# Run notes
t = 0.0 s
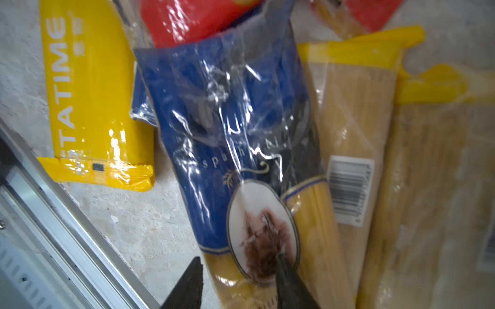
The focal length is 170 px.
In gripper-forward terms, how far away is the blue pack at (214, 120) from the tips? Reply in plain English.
The gripper's remaining advance to be level with the blue pack at (214, 120) is 1.9 cm.
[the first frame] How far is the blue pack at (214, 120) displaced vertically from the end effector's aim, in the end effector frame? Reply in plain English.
The gripper's vertical error to the blue pack at (214, 120), expressed in its own frame, is 6.8 cm up.
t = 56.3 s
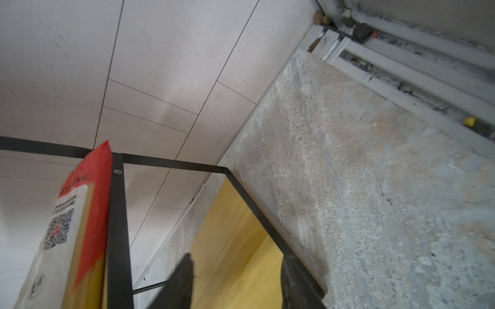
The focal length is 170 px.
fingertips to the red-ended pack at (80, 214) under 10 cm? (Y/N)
N
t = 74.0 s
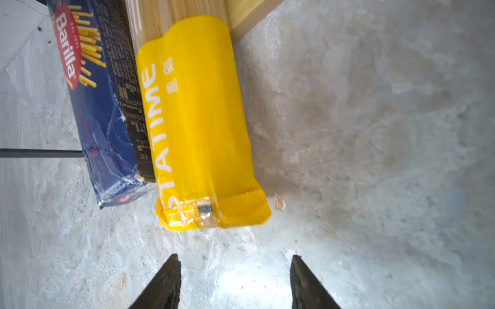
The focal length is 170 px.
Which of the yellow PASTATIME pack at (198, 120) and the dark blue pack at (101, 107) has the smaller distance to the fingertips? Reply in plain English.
Relative to the fingertips, the closer of the yellow PASTATIME pack at (198, 120) and the dark blue pack at (101, 107) is the yellow PASTATIME pack.
